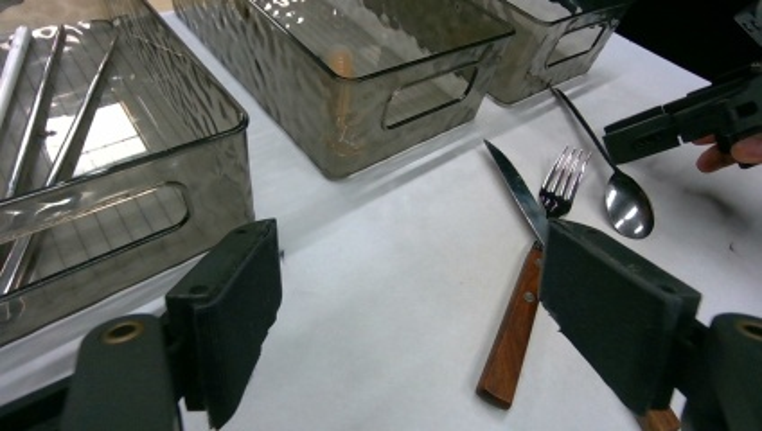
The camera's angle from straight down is 40°.
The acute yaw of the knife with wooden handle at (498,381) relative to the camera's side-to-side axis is 61°.
